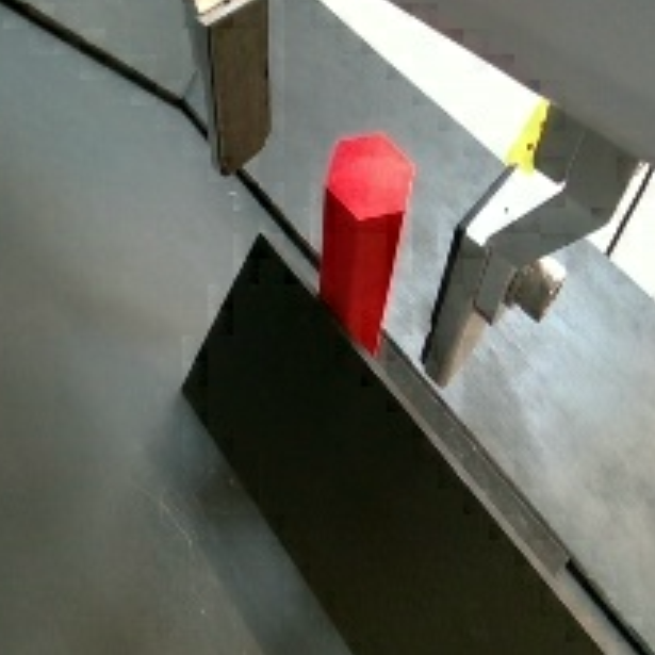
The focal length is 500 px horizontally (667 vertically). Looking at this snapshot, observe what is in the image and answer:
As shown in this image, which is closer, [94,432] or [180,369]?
[94,432]

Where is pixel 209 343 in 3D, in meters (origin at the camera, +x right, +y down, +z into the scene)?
(-0.038, 0.004, 0.158)

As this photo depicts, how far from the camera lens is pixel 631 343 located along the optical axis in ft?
1.289

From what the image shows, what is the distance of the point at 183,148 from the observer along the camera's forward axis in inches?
14.89

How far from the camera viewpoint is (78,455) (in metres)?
0.115

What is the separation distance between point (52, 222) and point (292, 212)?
0.258 metres

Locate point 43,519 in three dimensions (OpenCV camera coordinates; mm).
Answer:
(-58, 29, 98)

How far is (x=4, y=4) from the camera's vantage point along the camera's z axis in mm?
314

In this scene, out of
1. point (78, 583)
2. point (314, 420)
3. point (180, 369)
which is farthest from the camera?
point (180, 369)

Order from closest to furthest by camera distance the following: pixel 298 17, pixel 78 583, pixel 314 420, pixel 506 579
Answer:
pixel 78 583, pixel 506 579, pixel 314 420, pixel 298 17

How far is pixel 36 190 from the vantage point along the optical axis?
0.184 metres

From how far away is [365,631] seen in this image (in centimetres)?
13.4

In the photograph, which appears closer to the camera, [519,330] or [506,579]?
[506,579]

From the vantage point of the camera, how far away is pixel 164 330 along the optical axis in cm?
18.0

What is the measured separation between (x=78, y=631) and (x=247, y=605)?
4.2 centimetres

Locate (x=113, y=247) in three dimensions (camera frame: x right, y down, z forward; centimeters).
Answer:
(-8.6, -2.4, 19.5)

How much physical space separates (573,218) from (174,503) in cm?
10.3

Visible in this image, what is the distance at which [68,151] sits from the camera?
22.8 cm

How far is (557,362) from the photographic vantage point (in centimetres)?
38.1

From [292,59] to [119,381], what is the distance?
0.422 metres

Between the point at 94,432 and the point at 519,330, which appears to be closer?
the point at 94,432

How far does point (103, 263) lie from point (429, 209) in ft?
1.019
